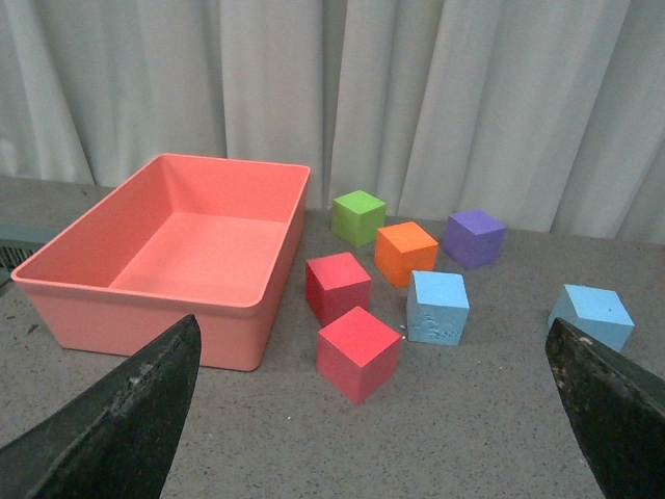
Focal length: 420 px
What's the distance to the spot at x=507, y=387 from the camera position in millimeters?
Answer: 434 millimetres
how about the spot at x=124, y=396, is it farther than 96 millimetres from the camera
Answer: No
What is the depth value of the spot at x=636, y=186 in millimeters?
Answer: 645 millimetres
Where along the depth axis is the spot at x=29, y=168, counting from the camera in millimeters?
Answer: 795 millimetres
is the spot at x=434, y=313 nearer to camera compared to the spot at x=533, y=191
Answer: Yes
